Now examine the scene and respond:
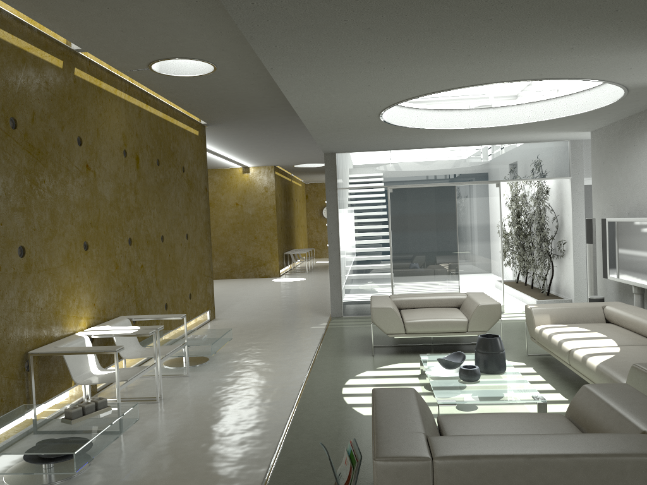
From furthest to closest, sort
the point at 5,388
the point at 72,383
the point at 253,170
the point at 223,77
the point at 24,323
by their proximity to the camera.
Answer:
the point at 253,170 → the point at 223,77 → the point at 72,383 → the point at 24,323 → the point at 5,388

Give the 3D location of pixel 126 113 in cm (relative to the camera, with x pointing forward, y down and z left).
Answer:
(642, -148, 226)

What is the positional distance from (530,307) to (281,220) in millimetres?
12042

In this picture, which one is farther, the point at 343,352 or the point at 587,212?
the point at 587,212

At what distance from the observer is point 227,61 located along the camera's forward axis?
587cm

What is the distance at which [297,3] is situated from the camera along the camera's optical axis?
2868 millimetres

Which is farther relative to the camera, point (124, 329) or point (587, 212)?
point (587, 212)

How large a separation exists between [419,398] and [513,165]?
6595 mm

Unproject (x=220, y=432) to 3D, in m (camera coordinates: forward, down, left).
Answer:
(4.30, 1.46, 0.79)

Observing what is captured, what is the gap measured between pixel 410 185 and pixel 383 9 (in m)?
6.13

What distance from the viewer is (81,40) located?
5.03 m

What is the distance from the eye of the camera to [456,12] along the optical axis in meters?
3.10

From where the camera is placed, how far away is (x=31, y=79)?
4.61 m

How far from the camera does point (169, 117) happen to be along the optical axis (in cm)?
783

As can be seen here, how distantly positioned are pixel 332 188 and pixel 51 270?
517 cm

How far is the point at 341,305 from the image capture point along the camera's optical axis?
30.3ft

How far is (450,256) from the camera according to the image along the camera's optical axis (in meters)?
9.04

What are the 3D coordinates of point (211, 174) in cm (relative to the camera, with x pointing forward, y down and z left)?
(1660, -201, 332)

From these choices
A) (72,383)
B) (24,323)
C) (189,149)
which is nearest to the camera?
(24,323)

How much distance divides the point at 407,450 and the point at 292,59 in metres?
2.65

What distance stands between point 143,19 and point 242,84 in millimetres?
2335

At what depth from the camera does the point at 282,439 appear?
4.10m

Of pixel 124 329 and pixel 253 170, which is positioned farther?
pixel 253 170
